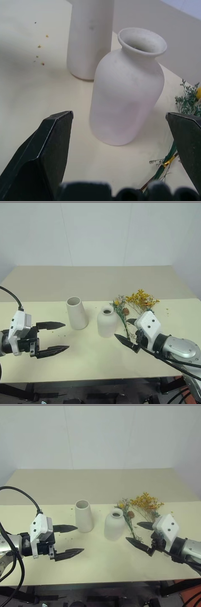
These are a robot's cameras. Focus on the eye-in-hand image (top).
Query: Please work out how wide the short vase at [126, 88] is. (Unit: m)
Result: 0.08 meters.
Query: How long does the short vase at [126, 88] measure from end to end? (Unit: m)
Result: 0.16 meters.
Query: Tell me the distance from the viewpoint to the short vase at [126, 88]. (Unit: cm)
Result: 17 centimeters.
